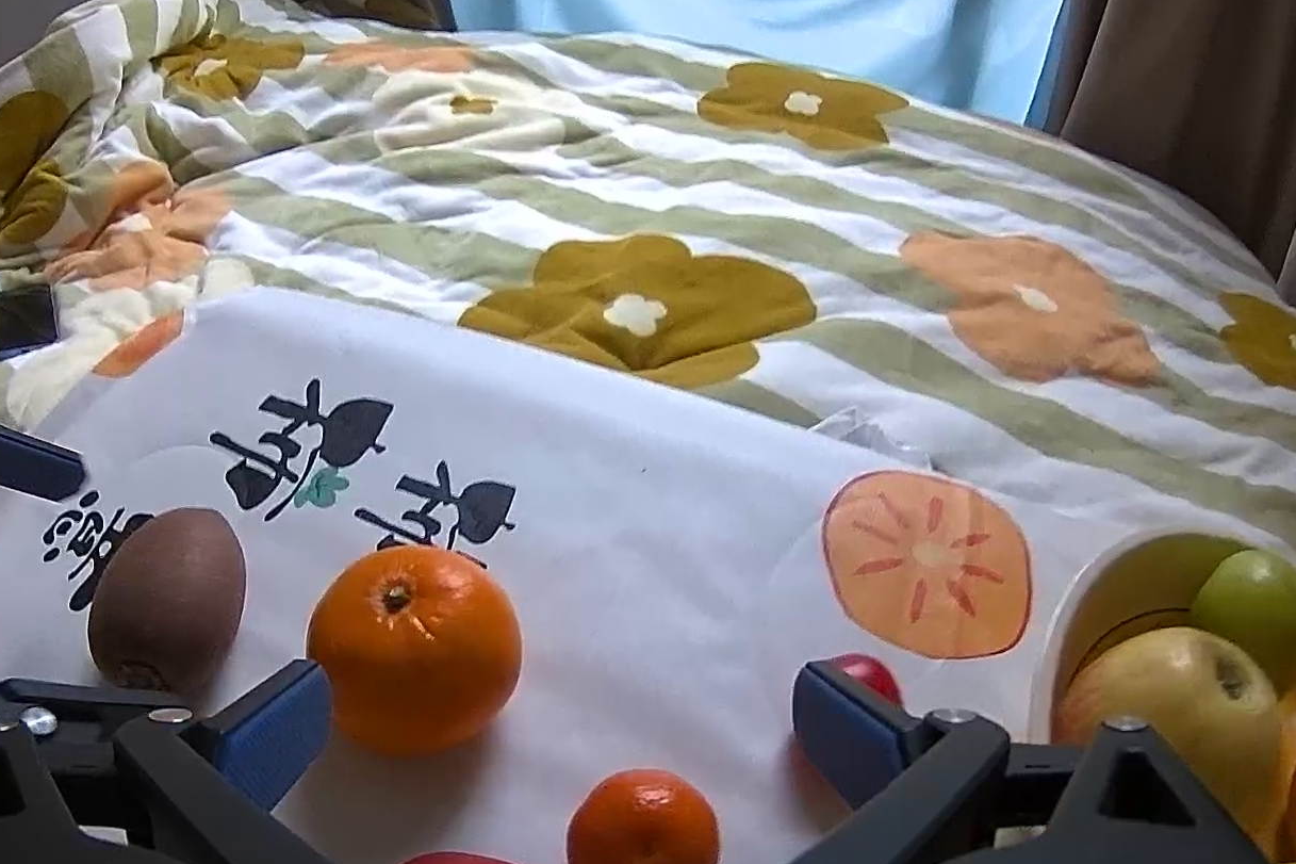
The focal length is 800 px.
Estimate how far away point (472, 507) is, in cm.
27.5
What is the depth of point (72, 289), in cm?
73.6
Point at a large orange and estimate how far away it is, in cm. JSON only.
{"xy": [415, 649], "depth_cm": 19.3}
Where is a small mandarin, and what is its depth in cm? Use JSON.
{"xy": [644, 830], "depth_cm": 17.0}
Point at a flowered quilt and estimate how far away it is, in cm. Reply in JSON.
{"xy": [655, 180], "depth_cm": 83.8}
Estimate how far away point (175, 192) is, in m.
0.880
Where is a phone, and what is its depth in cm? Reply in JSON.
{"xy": [23, 321], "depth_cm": 69.3}
